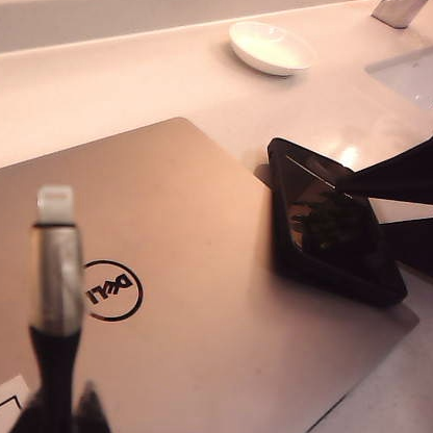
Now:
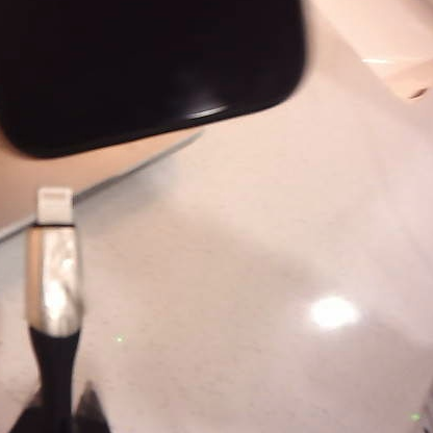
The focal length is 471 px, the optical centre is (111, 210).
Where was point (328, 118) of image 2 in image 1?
out of view
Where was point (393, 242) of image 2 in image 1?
out of view
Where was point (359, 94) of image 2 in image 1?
out of view
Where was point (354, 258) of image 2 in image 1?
out of view
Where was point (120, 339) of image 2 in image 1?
out of view
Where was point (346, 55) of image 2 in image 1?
out of view
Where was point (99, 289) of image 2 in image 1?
out of view
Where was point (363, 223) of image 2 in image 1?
out of view
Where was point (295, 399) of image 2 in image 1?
out of view
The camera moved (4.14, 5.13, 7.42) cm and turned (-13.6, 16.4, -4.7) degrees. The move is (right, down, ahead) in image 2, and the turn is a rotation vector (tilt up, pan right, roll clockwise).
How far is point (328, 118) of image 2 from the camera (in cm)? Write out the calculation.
In image 1: out of view, so can't triangulate
Depth ~ 38.7 cm
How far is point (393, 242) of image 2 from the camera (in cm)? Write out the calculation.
In image 1: out of view, so can't triangulate
Depth ~ 34.1 cm
